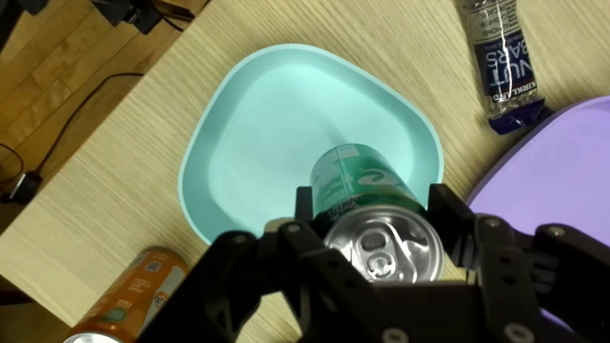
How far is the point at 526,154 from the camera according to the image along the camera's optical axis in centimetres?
27.8

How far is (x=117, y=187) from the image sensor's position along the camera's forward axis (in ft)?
1.023

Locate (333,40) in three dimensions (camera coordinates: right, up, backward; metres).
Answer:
(0.020, 0.101, -0.267)

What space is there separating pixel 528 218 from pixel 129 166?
0.351 m

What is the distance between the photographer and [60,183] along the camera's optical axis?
0.313 meters

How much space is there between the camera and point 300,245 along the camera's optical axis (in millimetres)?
112

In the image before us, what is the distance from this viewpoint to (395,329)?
0.072m

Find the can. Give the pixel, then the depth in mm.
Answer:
(364, 178), 163 mm

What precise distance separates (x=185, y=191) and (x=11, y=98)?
1111 mm

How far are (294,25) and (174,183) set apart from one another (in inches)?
6.60

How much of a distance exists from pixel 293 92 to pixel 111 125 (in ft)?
0.512

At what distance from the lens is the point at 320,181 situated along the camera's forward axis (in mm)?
186

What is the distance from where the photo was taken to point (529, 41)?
0.860 feet

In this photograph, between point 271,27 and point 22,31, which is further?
point 22,31

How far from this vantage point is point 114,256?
0.335m

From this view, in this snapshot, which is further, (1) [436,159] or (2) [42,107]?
(2) [42,107]

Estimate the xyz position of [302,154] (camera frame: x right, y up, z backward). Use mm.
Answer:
(-4, 15, -295)
